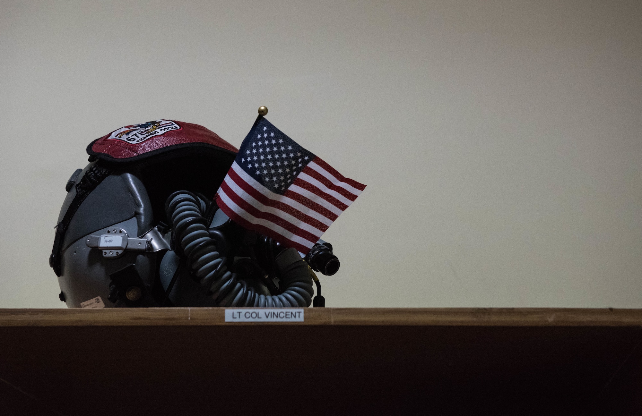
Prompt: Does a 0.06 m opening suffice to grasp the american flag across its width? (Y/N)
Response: N

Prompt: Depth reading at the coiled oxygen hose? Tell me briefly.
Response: 0.825 m, roughly.

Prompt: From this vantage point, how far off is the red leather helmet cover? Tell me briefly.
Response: 0.936 m, roughly.

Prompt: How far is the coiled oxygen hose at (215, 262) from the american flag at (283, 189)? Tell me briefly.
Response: approx 0.120 m

